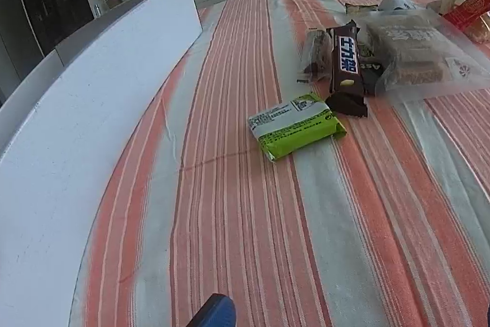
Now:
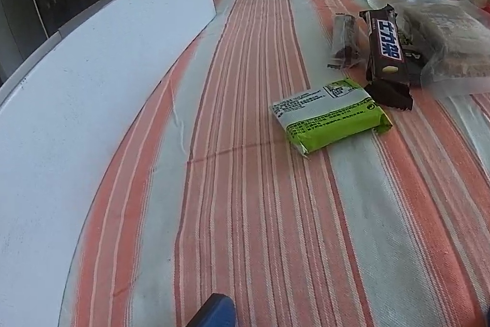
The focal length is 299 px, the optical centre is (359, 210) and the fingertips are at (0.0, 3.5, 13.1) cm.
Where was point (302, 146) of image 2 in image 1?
[270, 154]
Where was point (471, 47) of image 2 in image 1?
[423, 56]
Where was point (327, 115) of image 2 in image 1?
[291, 126]
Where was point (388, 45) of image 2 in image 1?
[346, 60]
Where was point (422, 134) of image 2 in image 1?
[374, 138]
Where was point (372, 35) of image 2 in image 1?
[334, 52]
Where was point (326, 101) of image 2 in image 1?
[292, 114]
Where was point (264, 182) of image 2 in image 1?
[241, 185]
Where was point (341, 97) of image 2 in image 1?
[304, 110]
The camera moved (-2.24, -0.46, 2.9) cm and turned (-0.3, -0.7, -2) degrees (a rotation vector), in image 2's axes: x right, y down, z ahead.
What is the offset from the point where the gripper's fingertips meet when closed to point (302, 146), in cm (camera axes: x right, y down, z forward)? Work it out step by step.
Match in image 1: (270, 154)
Lens distortion: too large to triangulate
Depth by eye ≈ 14.8 cm
Right of the camera ≈ -2.9 cm
Down from the camera ≈ -3.3 cm
From the fingertips = (right, down, depth) - fingertips = (-2.9, -3.3, 14.8) - (0.0, 3.5, 13.1) = (-2.9, -6.8, 1.7) cm
Would closing now pinch that exact spot? no
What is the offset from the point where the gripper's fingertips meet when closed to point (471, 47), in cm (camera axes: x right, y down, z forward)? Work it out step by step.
Match in image 1: (423, 56)
Lens distortion: too large to triangulate
Depth by eye ≈ 18.4 cm
Right of the camera ≈ 8.2 cm
Down from the camera ≈ -12.0 cm
From the fingertips = (right, down, depth) - fingertips = (8.2, -12.0, 18.4) - (0.0, 3.5, 13.1) = (8.2, -15.5, 5.3) cm
Would closing now pinch that exact spot? no
